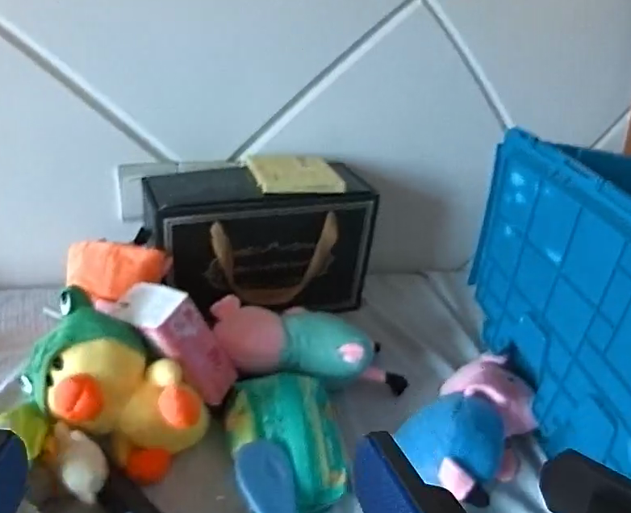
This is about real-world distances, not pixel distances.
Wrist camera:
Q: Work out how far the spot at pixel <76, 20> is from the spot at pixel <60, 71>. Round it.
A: ~0.07 m.
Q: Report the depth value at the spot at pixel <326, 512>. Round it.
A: ~0.43 m.
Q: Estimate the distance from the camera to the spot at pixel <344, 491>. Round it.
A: ~0.43 m.
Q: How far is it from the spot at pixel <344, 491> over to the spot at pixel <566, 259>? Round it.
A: ~0.30 m.
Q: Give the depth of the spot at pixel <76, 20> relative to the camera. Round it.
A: ~0.53 m.
